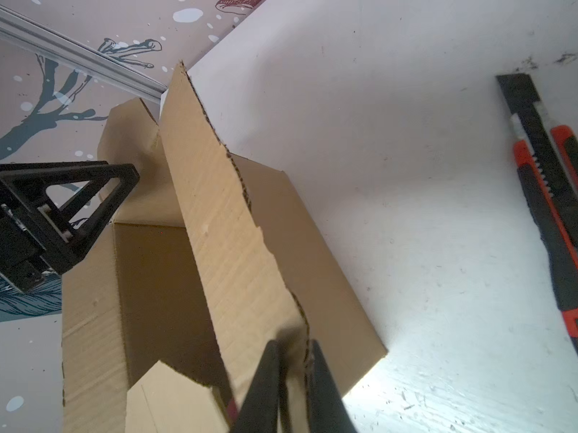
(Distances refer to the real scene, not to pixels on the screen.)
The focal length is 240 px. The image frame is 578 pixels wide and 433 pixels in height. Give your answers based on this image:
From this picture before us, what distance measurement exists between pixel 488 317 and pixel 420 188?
4.19 inches

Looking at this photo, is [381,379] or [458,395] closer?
[458,395]

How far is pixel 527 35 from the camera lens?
0.178 meters

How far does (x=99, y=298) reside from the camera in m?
0.233

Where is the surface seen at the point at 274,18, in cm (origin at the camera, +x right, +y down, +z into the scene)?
(-2.2, -28.9, 37.5)

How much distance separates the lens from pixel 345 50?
0.283 meters

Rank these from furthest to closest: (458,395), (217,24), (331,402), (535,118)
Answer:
(217,24)
(458,395)
(535,118)
(331,402)

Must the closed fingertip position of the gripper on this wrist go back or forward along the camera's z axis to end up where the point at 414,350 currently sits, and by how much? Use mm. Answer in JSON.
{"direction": "forward", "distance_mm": 116}

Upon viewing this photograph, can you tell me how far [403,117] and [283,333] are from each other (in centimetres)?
22.4

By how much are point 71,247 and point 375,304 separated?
0.252 meters

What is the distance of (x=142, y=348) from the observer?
0.215 metres

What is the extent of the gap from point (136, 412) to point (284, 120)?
1.054 ft

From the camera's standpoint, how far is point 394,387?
22.0 centimetres

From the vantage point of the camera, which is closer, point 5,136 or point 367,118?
point 367,118

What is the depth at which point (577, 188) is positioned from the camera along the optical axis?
0.487 ft

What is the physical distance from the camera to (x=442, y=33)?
21.6 centimetres

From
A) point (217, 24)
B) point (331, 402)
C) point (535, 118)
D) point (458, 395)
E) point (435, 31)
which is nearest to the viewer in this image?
point (331, 402)

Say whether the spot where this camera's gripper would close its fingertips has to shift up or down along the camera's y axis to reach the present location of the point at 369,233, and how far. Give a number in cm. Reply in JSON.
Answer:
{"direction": "up", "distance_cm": 3.3}

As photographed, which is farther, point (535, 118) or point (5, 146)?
point (5, 146)

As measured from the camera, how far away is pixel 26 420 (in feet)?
1.662

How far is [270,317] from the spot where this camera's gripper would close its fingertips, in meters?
0.014

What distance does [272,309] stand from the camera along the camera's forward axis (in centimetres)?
9.8

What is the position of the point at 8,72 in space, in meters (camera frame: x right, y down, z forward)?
(-0.568, -0.273, 0.498)

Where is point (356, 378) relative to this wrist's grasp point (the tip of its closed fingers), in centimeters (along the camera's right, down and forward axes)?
(4.9, 6.4, 8.6)

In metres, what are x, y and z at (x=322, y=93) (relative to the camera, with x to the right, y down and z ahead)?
(0.042, -0.143, 0.300)

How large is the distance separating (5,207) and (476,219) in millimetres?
332

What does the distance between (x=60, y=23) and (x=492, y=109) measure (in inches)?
30.17
